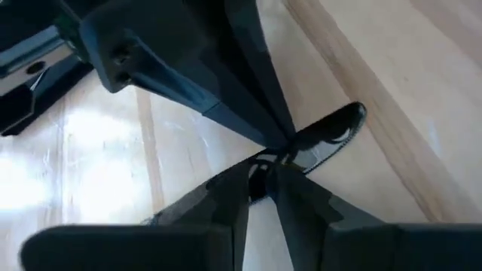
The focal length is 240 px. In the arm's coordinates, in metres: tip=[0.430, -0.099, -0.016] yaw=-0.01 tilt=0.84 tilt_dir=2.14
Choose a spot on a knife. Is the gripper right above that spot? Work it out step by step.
Knife: pixel (330, 135)
Spot straight below the gripper: (263, 177)
Error right in the picture: about 0.032 m
Error up in the picture: about 0.012 m
Picture right, in the arm's axes = (cos(yaw), sin(yaw)) = (cos(-0.01), sin(-0.01)) = (1.000, -0.010)
Picture up, in the arm's axes = (-sin(yaw), cos(yaw)) = (0.010, 1.000)
Move = error right * picture right + error up * picture up = 0.032 * (1.000, -0.010) + 0.012 * (0.010, 1.000) = (0.032, 0.012) m
Goal = tip + move = (0.430, -0.099) + (0.032, 0.012) = (0.462, -0.087) m
Length of the move = sqrt(0.032^2 + 0.012^2) = 0.034 m
Lined up (within 0.02 m)? 0.034 >= 0.02, so no
